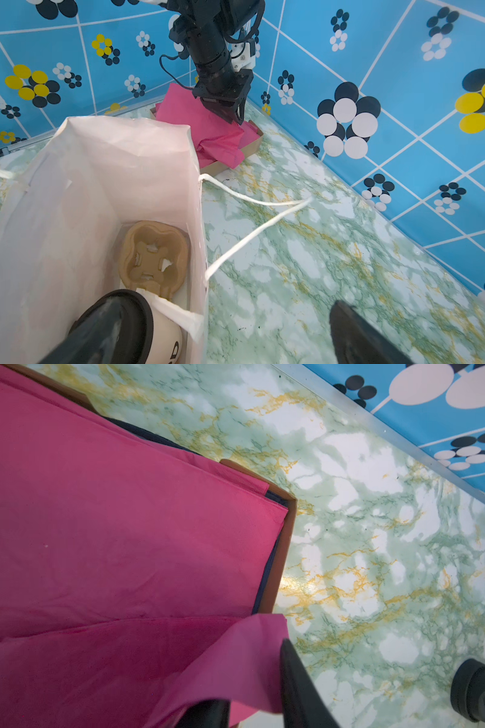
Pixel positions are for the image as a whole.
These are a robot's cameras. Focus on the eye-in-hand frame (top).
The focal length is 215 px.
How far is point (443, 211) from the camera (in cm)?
46.5
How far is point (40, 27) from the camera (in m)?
0.434
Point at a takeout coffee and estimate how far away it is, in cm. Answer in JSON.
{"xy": [162, 337], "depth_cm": 24.9}
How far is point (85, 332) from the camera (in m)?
0.070
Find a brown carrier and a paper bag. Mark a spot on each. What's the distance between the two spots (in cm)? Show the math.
Brown carrier: pixel (154, 255), depth ≈ 38.3 cm
Paper bag: pixel (98, 160), depth ≈ 23.7 cm
Gap across the image ≈ 14.2 cm
Depth gap = 38.3 - 23.7 = 14.6 cm
Total distance = √(gap across the image² + depth gap²) = √(14.2² + 14.6²) = 20.4 cm
